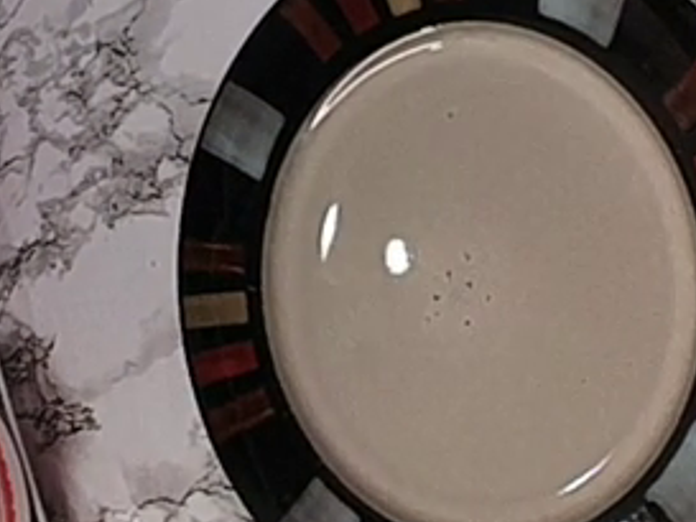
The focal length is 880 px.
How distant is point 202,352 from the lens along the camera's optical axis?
31.8 centimetres

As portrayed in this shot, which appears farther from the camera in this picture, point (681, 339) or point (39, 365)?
point (39, 365)

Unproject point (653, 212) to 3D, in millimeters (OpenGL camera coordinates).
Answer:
(79, 11, -219)

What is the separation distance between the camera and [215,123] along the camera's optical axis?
30.8 cm

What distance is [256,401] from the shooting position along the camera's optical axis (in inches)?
12.15

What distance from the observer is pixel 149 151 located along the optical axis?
382 mm

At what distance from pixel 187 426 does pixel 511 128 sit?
0.661ft

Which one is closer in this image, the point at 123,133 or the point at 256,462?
the point at 256,462

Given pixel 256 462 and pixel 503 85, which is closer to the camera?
pixel 503 85

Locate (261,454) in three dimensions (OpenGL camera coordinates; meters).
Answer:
(-0.030, -0.069, -0.304)

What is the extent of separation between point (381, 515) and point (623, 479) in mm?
86

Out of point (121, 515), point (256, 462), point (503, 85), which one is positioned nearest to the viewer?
point (503, 85)

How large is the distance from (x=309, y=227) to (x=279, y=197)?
0.63 inches

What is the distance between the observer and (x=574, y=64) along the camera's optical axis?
22.9 cm

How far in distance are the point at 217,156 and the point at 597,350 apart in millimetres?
151

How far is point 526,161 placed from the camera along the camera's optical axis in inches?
9.64

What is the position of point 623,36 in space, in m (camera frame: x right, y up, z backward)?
(0.072, 0.056, -0.214)

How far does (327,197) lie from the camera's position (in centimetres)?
29.5

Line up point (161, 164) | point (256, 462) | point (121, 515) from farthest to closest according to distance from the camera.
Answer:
1. point (121, 515)
2. point (161, 164)
3. point (256, 462)

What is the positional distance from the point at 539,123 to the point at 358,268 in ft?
0.26

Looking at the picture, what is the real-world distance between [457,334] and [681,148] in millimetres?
90

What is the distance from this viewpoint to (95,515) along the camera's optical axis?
427 millimetres

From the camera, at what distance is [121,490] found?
40.8 centimetres
